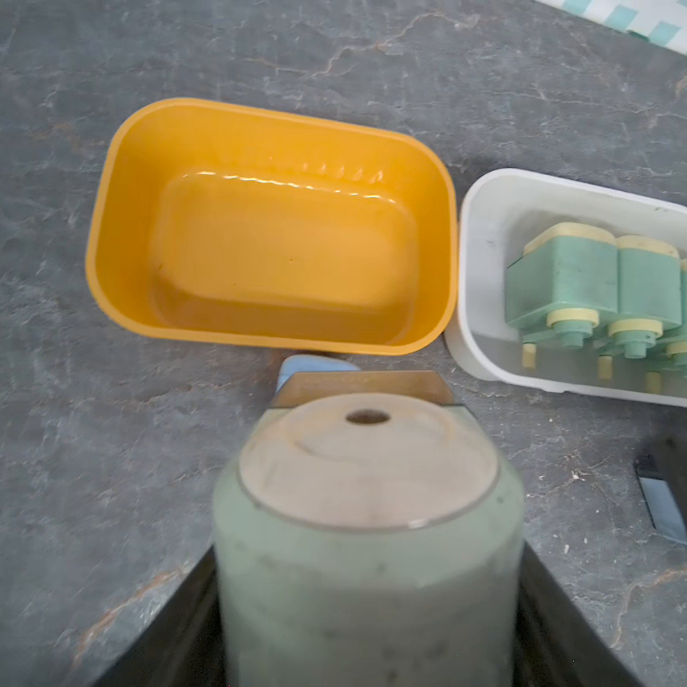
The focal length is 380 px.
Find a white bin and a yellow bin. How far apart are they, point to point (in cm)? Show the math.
White bin: at (517, 201), depth ≈ 33.3 cm
Yellow bin: at (276, 227), depth ≈ 32.7 cm
Offset across the image ≈ 20.8 cm
Depth offset = 33.3 - 32.7 = 0.6 cm
Total distance = sqrt(offset across the image^2 + depth offset^2) = sqrt(20.8^2 + 0.6^2) = 20.8 cm
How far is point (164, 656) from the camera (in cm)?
6.4
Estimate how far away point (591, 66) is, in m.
0.438
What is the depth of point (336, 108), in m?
0.368
